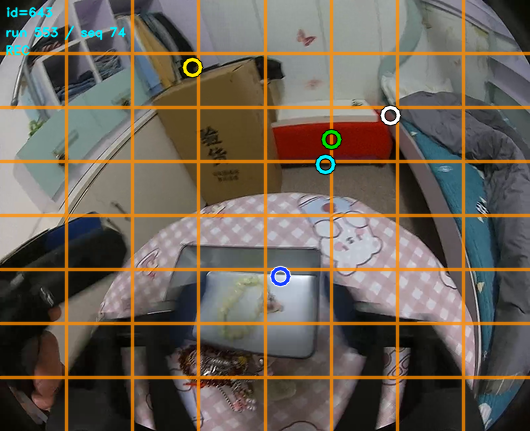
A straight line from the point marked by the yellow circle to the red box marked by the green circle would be 1.016 m long.
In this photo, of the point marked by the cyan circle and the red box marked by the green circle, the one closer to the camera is the red box marked by the green circle.
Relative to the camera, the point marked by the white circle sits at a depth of 0.997 m.
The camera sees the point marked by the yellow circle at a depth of 1.003 m.
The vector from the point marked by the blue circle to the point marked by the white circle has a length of 1.301 m.
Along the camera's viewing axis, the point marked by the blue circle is 0.226 m out.
